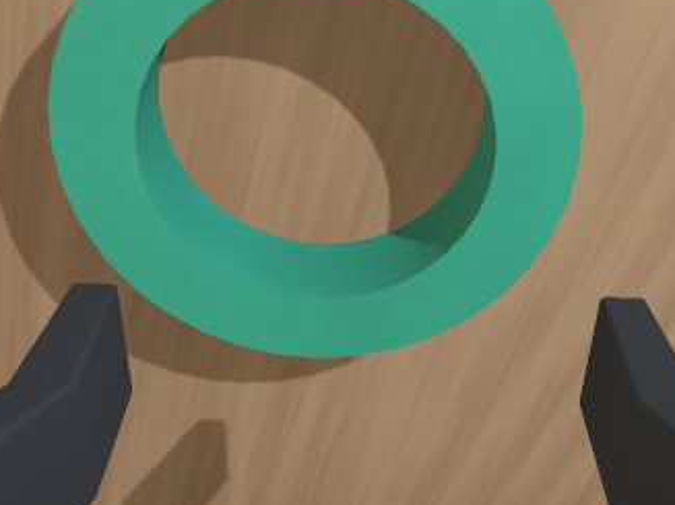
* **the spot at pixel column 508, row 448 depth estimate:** 26.8 cm.
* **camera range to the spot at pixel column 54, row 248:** 23.4 cm.
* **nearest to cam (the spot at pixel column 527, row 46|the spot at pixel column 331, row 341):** The spot at pixel column 527, row 46.
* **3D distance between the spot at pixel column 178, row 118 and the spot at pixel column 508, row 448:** 13.8 cm.
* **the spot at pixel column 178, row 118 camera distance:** 21.2 cm.
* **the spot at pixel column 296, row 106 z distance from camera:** 20.9 cm.
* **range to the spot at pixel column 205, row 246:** 20.9 cm.
